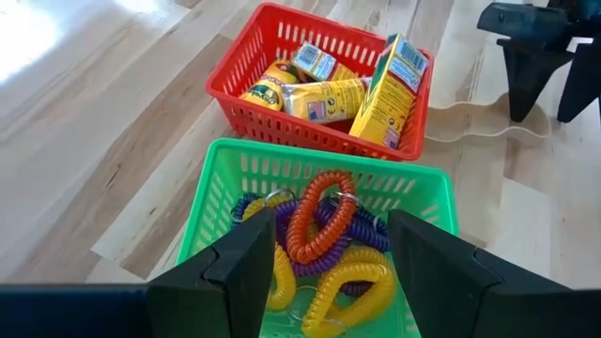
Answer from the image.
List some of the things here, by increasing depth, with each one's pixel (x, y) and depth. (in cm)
1. red spiral coil: [300, 250]; 16.8 cm
2. yellow spiral coil: [323, 319]; 17.4 cm
3. yellow spiral coil: [285, 291]; 17.6 cm
4. yellow spiral coil: [313, 231]; 18.8 cm
5. purple spiral coil: [355, 289]; 18.9 cm
6. purple spiral coil: [284, 211]; 19.1 cm
7. purple spiral coil: [361, 228]; 19.5 cm
8. green plastic basket: [232, 168]; 20.4 cm
9. purple spiral coil: [237, 212]; 21.1 cm
10. yellow can: [321, 102]; 22.3 cm
11. yellow can: [267, 92]; 22.9 cm
12. yellow box: [400, 68]; 23.0 cm
13. yellow box: [309, 59]; 25.3 cm
14. red plastic basket: [273, 32]; 27.2 cm

